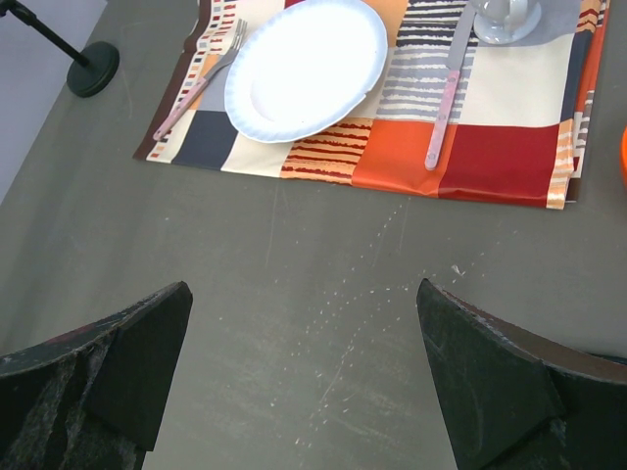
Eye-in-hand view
Query: Measured from the camera, is the point at x=41, y=360 farther than the point at x=22, y=167? (yes/no)
Result: No
Query: What distance is the point at x=36, y=453 from the camera at (inches)? Answer in a sentence.
Result: It's about 2.7 in away.
Query: How much distance separates the camera from the point at x=556, y=348 (inches)? Tell me briefly.
Result: About 3.4 in from the camera.
Query: Say the depth of the point at x=506, y=168. In inches, please. Tell me briefly.
Result: 13.8 in, roughly.
Query: How much distance separates the camera from the point at x=79, y=99 (inches)? Tell me briefly.
Result: Roughly 27.4 in from the viewpoint.
Query: Quick sanity check: the point at x=51, y=186 more than 10 in out from the camera? (yes/no)
Result: Yes
Query: What's the distance between the point at x=22, y=167 and the point at x=506, y=168 (inches)? Tell me briefly.
Result: roughly 31.3 in
